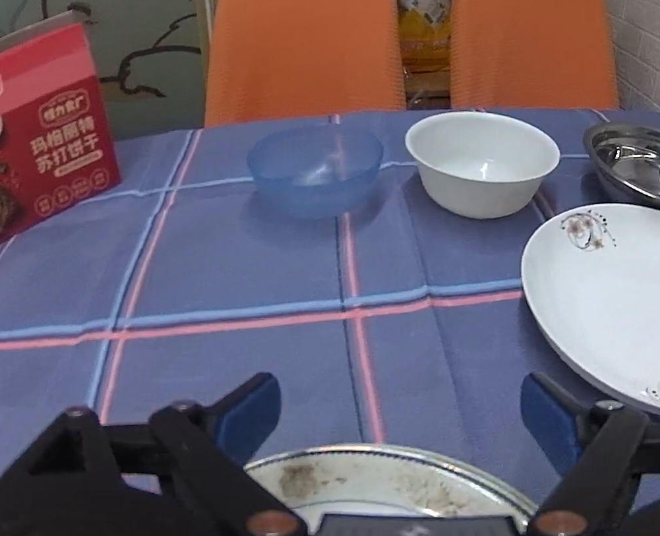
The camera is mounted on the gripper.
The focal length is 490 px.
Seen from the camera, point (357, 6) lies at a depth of thirty-one inches.
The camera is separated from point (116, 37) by fifty inches.
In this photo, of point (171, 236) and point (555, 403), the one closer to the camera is point (555, 403).
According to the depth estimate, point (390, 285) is twelve inches from the camera.
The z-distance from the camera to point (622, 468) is three inches.
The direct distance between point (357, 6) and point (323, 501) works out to thirty-two inches.
